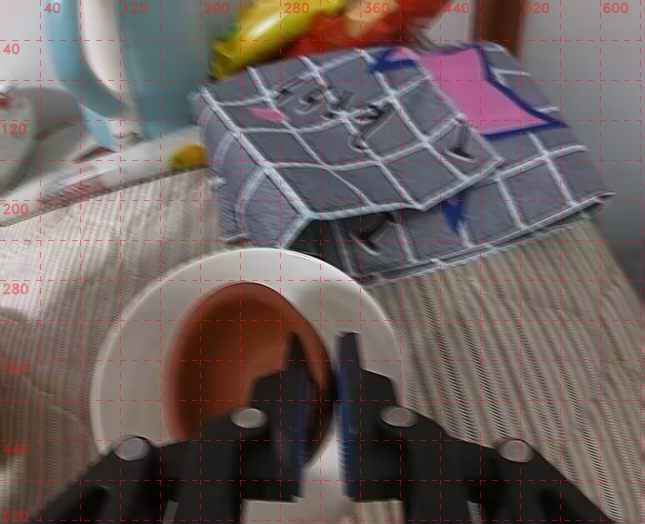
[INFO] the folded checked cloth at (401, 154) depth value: 0.237 metres
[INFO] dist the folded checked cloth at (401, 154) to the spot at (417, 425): 0.197 metres
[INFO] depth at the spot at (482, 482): 0.063 metres
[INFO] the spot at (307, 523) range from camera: 0.101 metres
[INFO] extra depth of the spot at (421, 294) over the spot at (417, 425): 0.139 metres
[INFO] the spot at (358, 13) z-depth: 0.255 metres
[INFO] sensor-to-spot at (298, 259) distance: 0.161 metres
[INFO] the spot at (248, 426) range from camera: 0.074 metres
